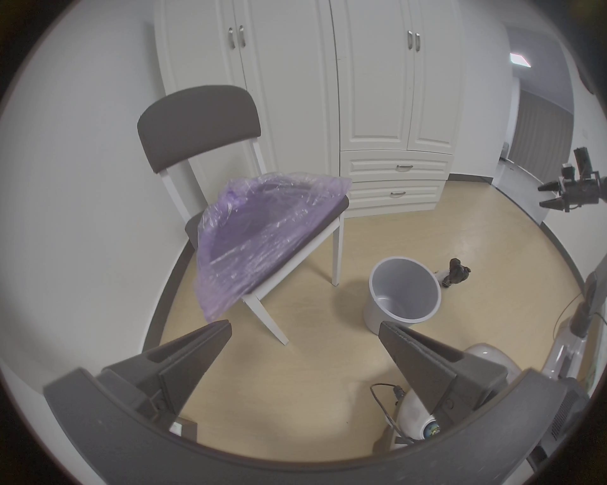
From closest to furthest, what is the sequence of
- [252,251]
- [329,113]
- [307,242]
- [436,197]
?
[252,251], [307,242], [329,113], [436,197]

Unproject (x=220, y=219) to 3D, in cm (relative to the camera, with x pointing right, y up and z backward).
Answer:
(-19.3, 5.4, -35.7)

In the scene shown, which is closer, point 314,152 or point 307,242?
point 307,242

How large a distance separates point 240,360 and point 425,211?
4.765 feet

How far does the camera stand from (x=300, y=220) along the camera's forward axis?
0.308m

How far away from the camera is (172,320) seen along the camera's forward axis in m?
0.641

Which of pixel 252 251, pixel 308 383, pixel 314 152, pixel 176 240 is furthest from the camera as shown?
pixel 176 240

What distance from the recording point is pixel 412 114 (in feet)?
1.994

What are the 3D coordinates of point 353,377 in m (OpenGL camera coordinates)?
(0.171, -0.457, -0.444)

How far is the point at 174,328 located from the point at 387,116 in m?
1.479

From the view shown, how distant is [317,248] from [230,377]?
0.734 meters

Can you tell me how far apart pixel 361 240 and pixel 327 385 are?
734mm

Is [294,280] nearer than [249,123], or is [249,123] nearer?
[249,123]

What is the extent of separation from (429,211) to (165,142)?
5.019 ft

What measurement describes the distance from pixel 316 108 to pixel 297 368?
1.066 m

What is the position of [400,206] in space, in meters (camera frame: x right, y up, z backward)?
(0.677, 0.253, -1.027)

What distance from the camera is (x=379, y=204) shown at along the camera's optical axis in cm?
100.1

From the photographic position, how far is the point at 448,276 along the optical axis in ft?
1.889

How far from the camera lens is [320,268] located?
806 mm

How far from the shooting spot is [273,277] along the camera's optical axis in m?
0.334

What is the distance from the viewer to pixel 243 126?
1.518ft

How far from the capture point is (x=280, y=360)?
0.515 meters

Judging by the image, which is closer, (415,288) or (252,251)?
(252,251)
